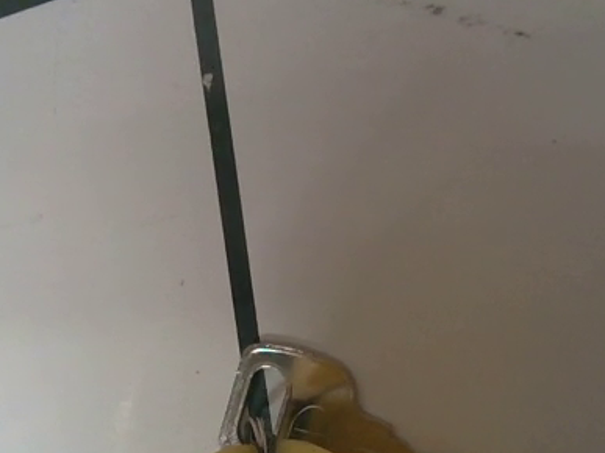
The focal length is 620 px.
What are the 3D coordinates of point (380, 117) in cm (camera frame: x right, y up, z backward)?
(1.1, 1.6, -9.1)

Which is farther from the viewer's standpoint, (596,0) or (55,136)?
(55,136)

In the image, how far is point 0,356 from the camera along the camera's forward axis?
120mm

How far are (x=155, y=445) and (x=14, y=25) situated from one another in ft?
0.268

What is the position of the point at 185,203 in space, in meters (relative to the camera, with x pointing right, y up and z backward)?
(-0.020, 0.004, -0.103)

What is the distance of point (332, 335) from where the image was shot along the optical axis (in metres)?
0.096

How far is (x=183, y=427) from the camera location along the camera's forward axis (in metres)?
0.107

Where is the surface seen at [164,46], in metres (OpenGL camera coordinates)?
(-0.023, 0.030, -0.101)

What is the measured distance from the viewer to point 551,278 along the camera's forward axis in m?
0.085

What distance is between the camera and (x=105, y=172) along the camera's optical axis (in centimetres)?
10.8

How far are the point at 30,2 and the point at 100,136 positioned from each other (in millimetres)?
29

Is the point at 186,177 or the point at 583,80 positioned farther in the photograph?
the point at 186,177

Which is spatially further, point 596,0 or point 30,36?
point 30,36

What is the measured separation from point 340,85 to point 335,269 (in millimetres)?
28

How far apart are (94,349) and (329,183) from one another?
0.055m

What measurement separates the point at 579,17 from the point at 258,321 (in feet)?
0.204

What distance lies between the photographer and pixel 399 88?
0.090 m

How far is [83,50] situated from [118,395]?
0.063 m

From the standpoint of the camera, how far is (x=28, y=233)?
0.115 meters

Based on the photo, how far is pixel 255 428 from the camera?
0.103 meters

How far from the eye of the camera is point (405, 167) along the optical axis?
90 mm
